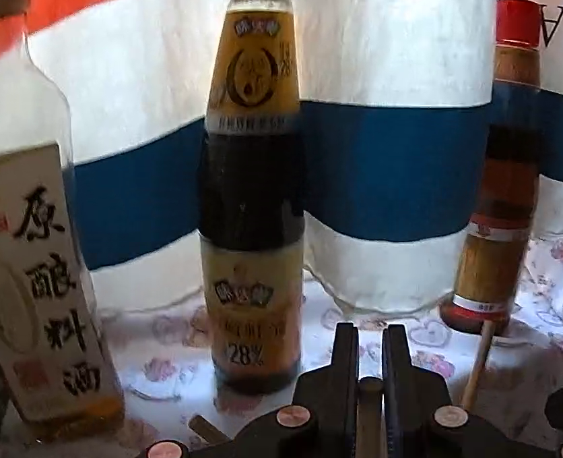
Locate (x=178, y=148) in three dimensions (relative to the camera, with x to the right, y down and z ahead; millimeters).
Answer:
(-57, -42, 216)

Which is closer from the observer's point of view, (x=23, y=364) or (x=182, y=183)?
(x=23, y=364)

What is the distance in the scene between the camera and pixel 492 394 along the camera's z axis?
0.853 ft

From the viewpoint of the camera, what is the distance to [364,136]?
0.180 metres

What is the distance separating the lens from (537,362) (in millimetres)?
265

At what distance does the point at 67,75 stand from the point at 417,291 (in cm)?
21.2

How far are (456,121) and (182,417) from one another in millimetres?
220

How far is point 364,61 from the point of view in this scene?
0.168 metres

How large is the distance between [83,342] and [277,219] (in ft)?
0.396

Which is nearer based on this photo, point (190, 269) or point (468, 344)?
point (190, 269)

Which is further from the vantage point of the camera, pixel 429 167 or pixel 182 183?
pixel 182 183

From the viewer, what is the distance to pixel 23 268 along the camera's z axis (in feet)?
0.533

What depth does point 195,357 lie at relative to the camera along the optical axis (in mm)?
277

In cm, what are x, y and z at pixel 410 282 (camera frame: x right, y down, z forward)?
(6.5, 2.8, 20.1)

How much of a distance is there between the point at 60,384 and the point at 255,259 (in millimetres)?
128

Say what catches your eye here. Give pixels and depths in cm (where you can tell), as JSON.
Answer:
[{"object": "clear cooking-wine bottle", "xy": [30, 251]}, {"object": "flowered tablecloth", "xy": [165, 352], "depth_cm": 28.2}, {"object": "red-capped bottle", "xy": [502, 183], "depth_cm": 25.7}, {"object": "dark sauce bottle", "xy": [252, 183], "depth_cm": 20.2}]

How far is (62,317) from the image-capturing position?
0.179 m

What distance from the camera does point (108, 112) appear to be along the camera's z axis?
19.4 cm
